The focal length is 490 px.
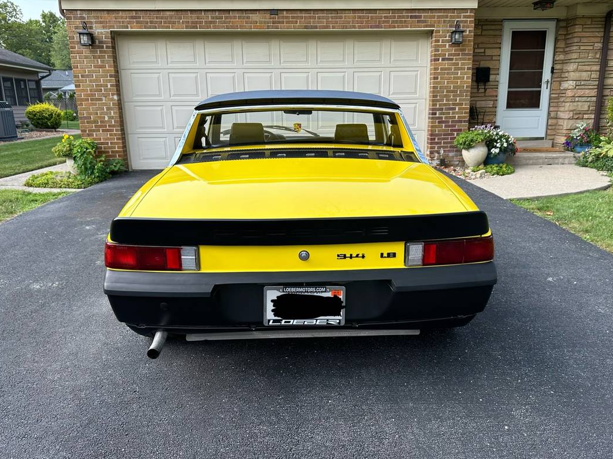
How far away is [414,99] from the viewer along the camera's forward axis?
30.2 feet

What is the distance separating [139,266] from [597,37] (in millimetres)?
10430

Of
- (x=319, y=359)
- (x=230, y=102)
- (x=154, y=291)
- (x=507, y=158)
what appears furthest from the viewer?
(x=507, y=158)

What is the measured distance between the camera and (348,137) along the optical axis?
11.7ft

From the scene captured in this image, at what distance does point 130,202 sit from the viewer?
239cm

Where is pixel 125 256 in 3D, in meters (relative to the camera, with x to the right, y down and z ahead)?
(-0.80, 0.12, 2.19)

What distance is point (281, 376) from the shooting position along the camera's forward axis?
104 inches

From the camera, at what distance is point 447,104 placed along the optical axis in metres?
8.98

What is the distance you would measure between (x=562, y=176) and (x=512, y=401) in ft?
22.0

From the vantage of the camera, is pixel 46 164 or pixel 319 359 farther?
pixel 46 164

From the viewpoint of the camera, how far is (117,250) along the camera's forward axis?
2.19 m

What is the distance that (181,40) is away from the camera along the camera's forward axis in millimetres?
8894

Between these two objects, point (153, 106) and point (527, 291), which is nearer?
point (527, 291)

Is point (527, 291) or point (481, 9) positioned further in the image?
point (481, 9)

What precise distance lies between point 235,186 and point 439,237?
985 millimetres

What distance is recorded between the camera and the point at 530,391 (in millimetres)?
2463

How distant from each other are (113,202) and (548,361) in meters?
6.09

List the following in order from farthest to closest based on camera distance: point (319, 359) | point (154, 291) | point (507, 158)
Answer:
1. point (507, 158)
2. point (319, 359)
3. point (154, 291)

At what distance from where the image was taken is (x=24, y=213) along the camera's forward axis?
21.9ft

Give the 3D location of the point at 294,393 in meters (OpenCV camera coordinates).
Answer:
(-0.06, 0.83, 2.49)

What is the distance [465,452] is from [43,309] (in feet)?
10.0

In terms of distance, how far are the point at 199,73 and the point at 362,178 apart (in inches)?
289

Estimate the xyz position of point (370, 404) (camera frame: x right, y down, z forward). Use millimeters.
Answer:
(316, 858, 2392)
